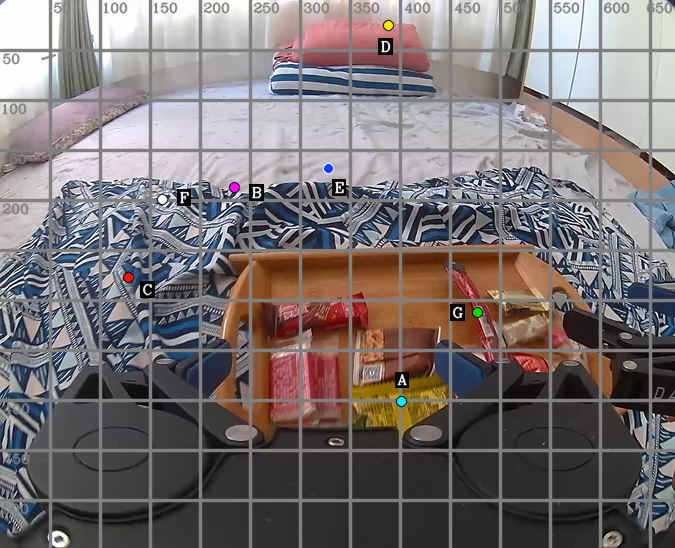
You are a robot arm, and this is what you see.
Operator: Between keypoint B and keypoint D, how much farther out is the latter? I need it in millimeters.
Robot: 554
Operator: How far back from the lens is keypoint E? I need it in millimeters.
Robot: 526
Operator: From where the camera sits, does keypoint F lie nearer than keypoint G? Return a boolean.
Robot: False
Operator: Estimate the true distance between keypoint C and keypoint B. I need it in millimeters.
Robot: 225
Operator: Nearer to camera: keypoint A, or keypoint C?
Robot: keypoint A
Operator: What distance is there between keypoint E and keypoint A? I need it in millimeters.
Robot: 422
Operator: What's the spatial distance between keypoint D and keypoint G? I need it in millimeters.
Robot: 1291
